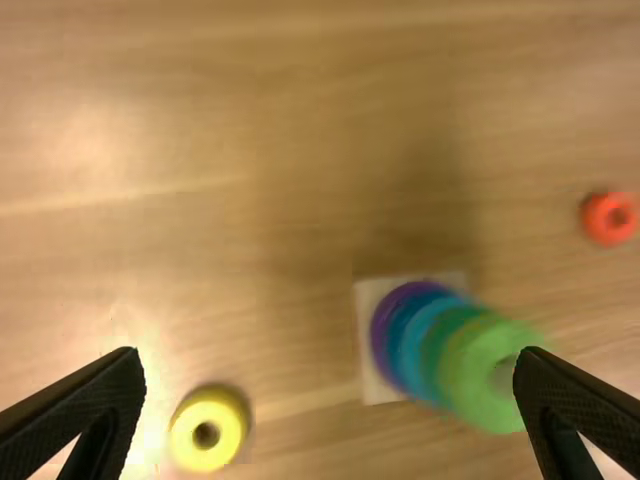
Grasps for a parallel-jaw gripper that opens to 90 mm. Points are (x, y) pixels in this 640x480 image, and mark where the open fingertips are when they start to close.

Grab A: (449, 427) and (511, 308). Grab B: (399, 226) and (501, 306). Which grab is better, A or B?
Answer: A

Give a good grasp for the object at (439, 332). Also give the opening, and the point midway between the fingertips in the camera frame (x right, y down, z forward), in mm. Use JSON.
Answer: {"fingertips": [[433, 425], [502, 295]], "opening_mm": 75, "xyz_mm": [74, 61, 197]}

